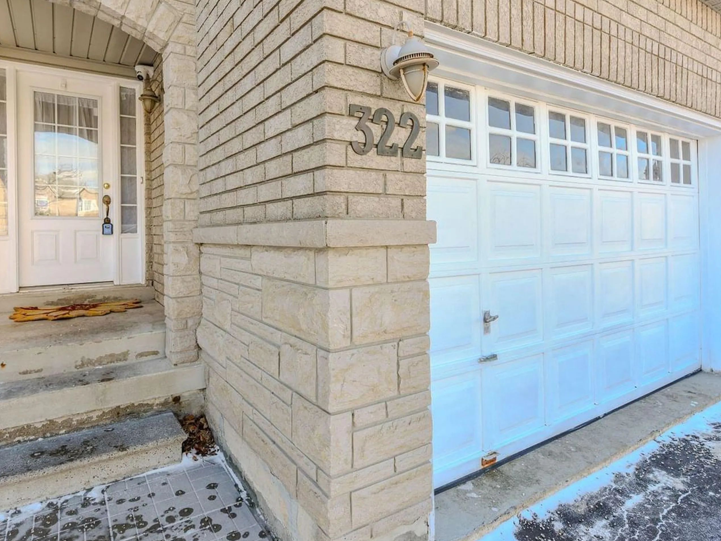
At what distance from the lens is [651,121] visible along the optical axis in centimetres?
353

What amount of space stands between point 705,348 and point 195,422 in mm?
4670

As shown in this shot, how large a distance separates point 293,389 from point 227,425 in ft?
3.14

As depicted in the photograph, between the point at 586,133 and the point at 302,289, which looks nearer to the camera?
the point at 302,289

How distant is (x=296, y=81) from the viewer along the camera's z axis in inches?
63.2

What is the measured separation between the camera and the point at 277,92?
1745mm

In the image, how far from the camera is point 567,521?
227 centimetres

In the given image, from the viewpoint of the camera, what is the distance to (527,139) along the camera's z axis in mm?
2769

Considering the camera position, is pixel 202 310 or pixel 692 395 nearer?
pixel 202 310

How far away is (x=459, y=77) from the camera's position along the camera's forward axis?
231 centimetres

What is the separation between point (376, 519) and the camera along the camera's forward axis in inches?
67.6

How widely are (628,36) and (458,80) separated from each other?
144 centimetres

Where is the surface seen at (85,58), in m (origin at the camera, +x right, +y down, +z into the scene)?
(-2.92, -2.23, 3.81)

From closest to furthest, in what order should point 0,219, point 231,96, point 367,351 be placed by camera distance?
point 367,351 < point 231,96 < point 0,219

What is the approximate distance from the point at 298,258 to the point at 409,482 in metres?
1.02

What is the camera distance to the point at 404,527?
1816 mm

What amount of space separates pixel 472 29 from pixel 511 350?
1.88 metres

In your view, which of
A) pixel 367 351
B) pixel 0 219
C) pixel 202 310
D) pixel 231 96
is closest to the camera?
pixel 367 351

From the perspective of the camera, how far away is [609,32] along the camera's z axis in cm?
271

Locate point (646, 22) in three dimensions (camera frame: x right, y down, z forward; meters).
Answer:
(1.99, -1.78, 3.02)

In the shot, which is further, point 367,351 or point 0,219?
point 0,219

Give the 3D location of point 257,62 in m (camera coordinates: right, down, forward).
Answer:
(-0.52, -1.03, 1.90)

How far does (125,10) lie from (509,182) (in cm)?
270
